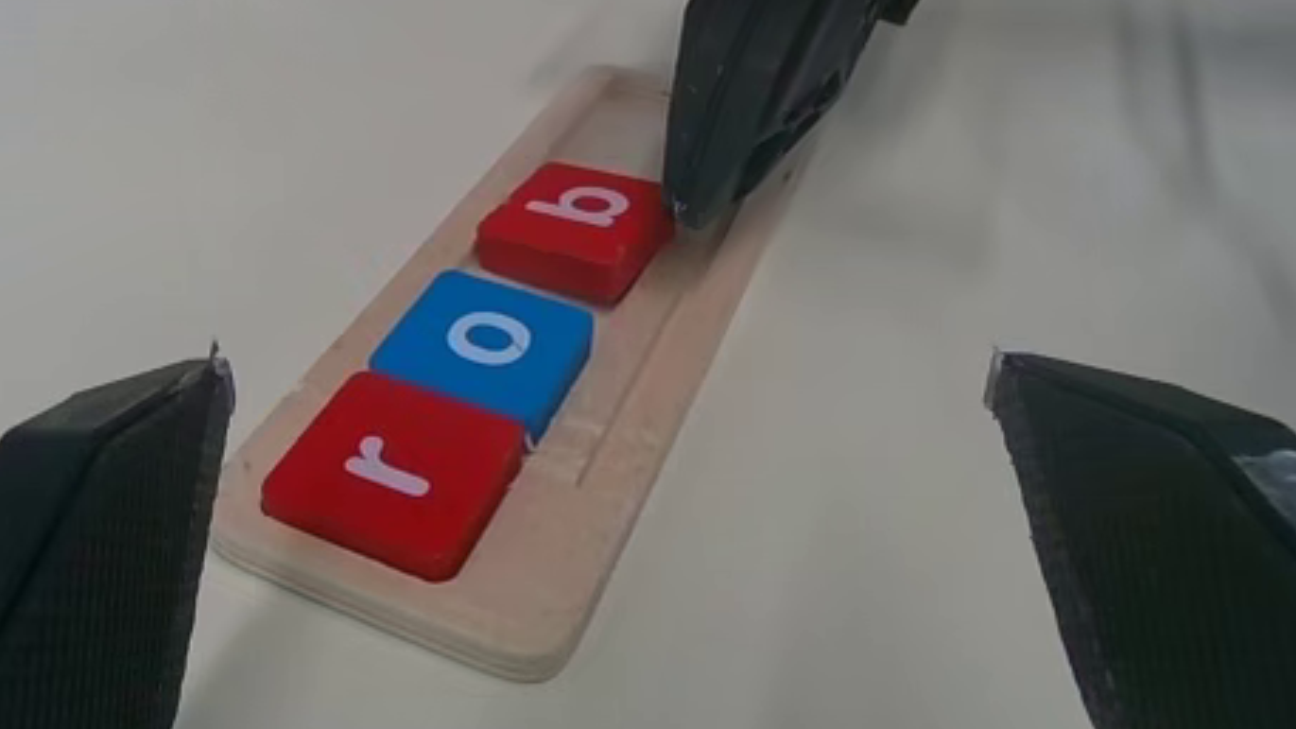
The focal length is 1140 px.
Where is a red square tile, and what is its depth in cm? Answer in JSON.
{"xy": [401, 472], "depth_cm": 16.9}
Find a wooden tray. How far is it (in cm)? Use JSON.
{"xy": [514, 608], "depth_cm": 15.7}
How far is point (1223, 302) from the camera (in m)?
0.23
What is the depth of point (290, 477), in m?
0.17
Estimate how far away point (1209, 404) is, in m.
0.08
